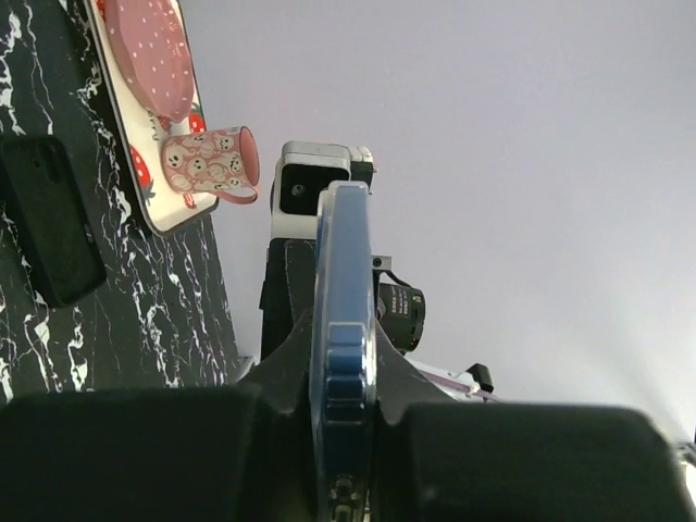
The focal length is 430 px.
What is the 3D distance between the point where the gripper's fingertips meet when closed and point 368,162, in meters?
0.151

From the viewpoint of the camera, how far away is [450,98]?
76.2 cm

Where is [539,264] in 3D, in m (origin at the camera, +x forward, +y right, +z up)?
(0.824, 0.371, 0.000)

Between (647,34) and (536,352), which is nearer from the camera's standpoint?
(647,34)

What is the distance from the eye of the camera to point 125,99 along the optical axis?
0.520 metres

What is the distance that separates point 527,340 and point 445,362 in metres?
0.174

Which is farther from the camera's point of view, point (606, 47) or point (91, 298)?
point (606, 47)

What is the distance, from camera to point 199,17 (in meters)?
0.755

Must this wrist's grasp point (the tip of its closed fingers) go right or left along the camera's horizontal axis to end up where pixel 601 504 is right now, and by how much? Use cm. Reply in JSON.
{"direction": "right", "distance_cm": 2.0}

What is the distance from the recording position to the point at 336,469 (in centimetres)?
7.9

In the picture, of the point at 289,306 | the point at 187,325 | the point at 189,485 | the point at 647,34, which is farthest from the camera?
the point at 647,34

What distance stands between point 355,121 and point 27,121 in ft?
1.722

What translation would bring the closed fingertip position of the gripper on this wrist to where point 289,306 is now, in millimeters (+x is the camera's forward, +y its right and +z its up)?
(97, -33, -5)

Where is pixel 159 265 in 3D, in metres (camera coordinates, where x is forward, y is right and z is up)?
(0.572, -0.258, -0.001)

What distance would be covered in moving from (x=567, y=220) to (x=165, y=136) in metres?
0.713

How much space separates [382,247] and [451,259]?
0.456ft

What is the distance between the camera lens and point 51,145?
1.295ft

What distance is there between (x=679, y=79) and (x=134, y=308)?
3.066ft

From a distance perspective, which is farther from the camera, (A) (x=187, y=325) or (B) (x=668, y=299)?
(B) (x=668, y=299)

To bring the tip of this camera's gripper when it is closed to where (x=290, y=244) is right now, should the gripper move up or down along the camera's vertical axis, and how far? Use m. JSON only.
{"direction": "up", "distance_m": 0.032}

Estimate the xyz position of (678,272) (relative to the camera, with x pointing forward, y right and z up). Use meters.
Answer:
(0.808, 0.633, -0.014)

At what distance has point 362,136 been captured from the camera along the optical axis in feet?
2.588

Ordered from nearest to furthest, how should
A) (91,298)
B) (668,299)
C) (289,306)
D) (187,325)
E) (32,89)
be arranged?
1. (289,306)
2. (32,89)
3. (91,298)
4. (187,325)
5. (668,299)

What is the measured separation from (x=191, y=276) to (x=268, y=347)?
452mm

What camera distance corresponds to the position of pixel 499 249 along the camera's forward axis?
0.823m

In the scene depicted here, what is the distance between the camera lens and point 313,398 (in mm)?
77

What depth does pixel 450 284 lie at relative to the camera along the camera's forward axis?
0.848m
